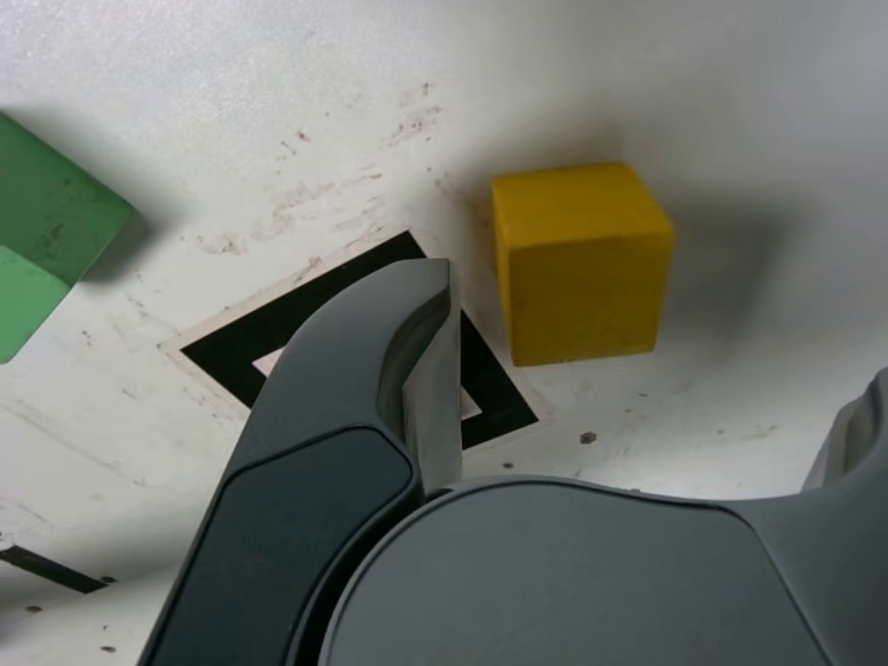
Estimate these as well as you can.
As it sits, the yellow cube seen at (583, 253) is 39 millimeters tall.
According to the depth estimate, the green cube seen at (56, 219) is 135 millimeters from the camera.
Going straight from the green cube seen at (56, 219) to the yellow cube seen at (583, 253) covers 131 millimeters.
